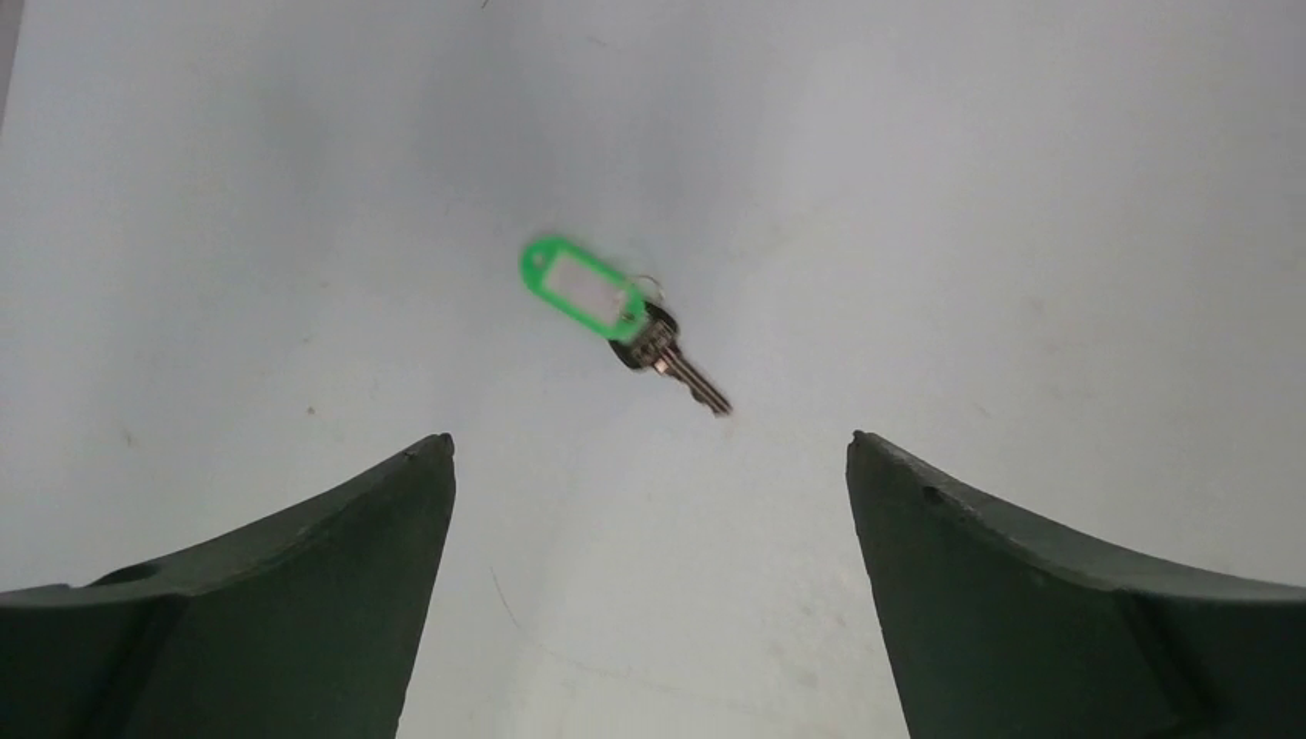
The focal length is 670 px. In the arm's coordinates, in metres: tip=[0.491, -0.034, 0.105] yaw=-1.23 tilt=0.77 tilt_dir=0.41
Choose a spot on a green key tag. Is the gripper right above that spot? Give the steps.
Green key tag: pixel (587, 288)
Going straight down, the gripper lands at: (671, 394)
Offset right in the image ≈ -0.030 m
Offset up in the image ≈ 0.038 m
Image right, in the arm's axes = (cos(yaw), sin(yaw)) = (cos(-1.23), sin(-1.23)) = (0.334, -0.942)
Image up, in the arm's axes = (-sin(yaw), cos(yaw)) = (0.942, 0.334)
Move = offset right × image right + offset up × image up = -0.030 × (0.334, -0.942) + 0.038 × (0.942, 0.334) = (0.026, 0.041) m
New position = tip + move = (0.491, -0.034) + (0.026, 0.041) = (0.517, 0.007) m
Distance to move = √(0.026² + 0.041²) = 0.049 m
Lined up (within 0.02 m)? 0.049 ≥ 0.02, so no
